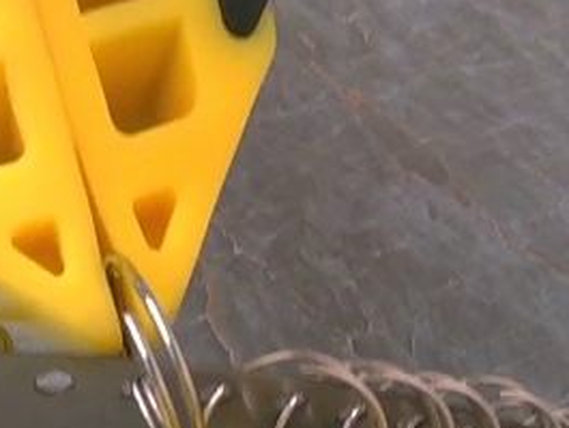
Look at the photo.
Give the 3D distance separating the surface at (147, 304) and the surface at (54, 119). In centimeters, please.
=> 2 cm
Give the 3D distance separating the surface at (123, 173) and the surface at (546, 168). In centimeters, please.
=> 27 cm
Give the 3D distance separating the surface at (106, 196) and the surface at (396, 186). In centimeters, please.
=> 24 cm
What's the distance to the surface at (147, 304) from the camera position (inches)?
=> 4 in
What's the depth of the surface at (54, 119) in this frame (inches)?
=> 3 in
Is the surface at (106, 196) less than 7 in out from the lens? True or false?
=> true
